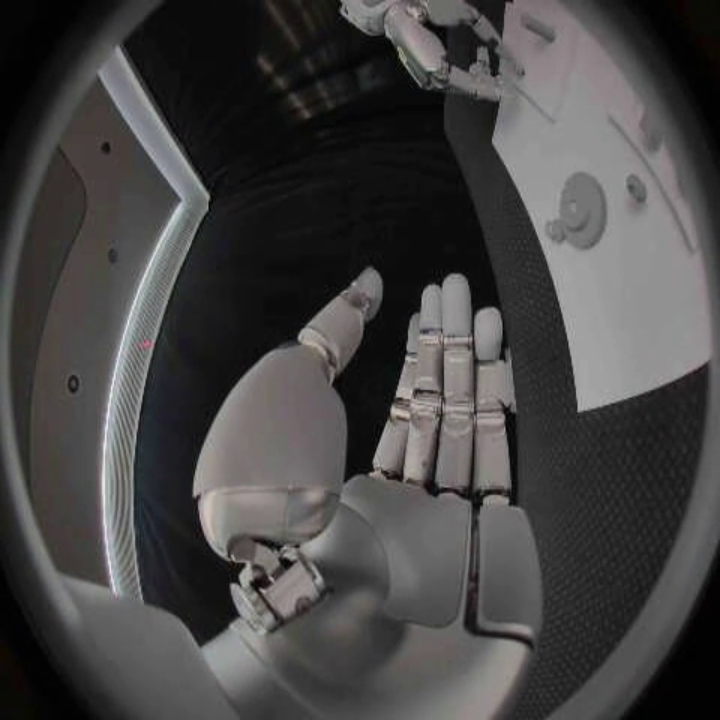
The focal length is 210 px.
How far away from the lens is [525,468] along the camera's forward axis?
0.794ft

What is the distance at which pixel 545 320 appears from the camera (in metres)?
0.204

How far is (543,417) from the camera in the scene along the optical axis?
0.208 metres

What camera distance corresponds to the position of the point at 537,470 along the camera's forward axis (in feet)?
0.682

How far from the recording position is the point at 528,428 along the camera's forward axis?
0.245m
